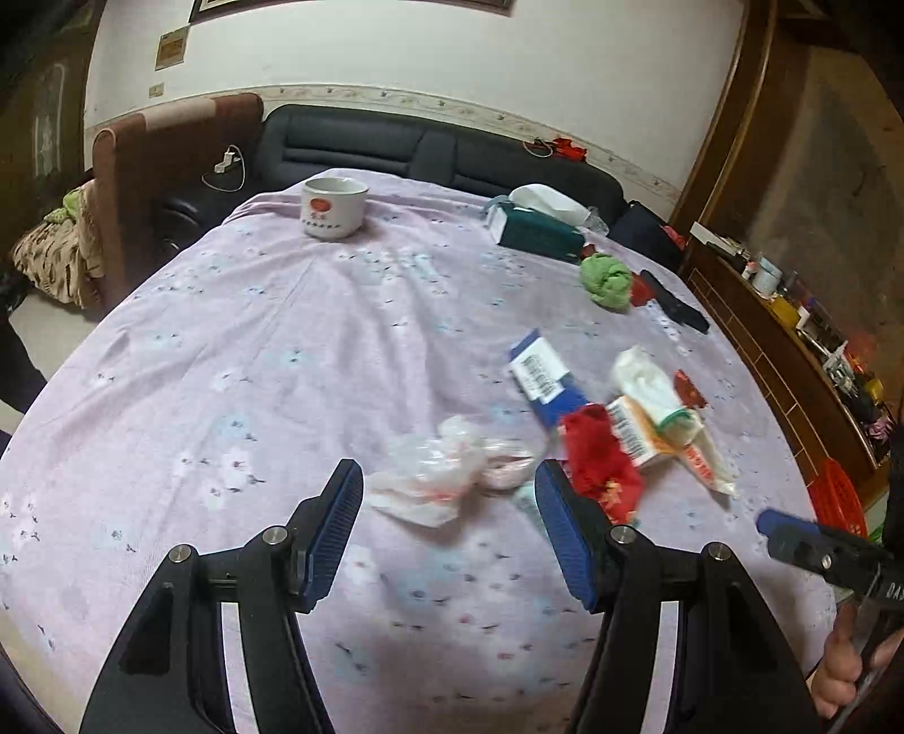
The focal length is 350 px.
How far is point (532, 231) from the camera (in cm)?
48.5
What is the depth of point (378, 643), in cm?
12.6
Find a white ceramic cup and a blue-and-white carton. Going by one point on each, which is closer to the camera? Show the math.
White ceramic cup: at (334, 207), depth ≈ 35.5 cm
Blue-and-white carton: at (543, 378), depth ≈ 24.9 cm
Compare the depths: 24.9 < 35.5
Answer: blue-and-white carton
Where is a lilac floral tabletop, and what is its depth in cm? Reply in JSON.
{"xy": [255, 361], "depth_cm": 22.8}
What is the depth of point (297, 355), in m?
0.243
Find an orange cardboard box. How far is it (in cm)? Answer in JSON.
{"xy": [636, 432], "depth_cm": 19.1}
